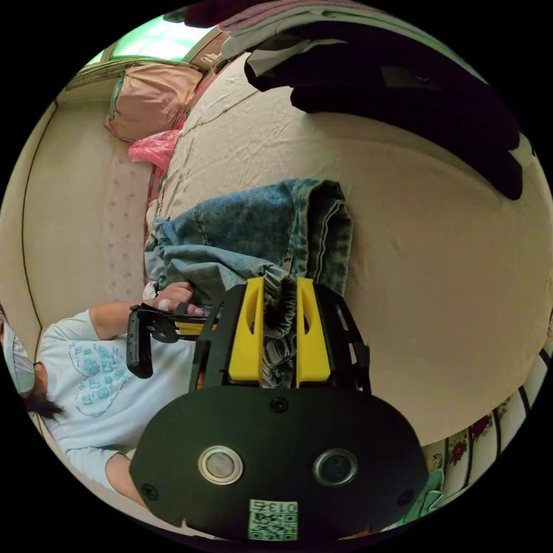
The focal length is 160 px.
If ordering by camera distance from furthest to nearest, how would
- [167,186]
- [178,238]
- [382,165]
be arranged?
[167,186]
[178,238]
[382,165]

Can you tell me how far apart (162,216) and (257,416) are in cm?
84.9

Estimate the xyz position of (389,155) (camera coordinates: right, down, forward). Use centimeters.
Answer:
(12.8, -14.2, 12.0)

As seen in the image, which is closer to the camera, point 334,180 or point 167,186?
point 334,180

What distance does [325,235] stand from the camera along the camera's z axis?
0.153 metres

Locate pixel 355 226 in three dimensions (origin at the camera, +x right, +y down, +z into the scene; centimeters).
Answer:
(8.9, -6.2, 16.2)

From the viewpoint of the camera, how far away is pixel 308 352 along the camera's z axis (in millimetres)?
68

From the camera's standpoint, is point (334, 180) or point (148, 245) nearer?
point (334, 180)

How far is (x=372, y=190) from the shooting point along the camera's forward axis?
14.3 cm

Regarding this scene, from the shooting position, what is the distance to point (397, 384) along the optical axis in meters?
0.142

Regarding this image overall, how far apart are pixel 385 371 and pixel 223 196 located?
34.2cm

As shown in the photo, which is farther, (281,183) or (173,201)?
(173,201)

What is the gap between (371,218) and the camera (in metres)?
0.150

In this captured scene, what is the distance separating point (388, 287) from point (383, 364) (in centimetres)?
9.5

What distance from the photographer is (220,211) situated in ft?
0.784

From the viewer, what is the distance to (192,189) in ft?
1.293

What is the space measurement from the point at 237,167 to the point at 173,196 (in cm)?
42.1

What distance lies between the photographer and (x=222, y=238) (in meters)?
0.269

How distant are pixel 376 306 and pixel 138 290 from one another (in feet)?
9.792

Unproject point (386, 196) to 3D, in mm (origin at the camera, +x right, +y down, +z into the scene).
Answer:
(119, -91, 135)

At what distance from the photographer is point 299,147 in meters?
0.185

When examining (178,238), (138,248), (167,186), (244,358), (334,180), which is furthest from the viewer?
(138,248)

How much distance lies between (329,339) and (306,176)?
8.08 inches
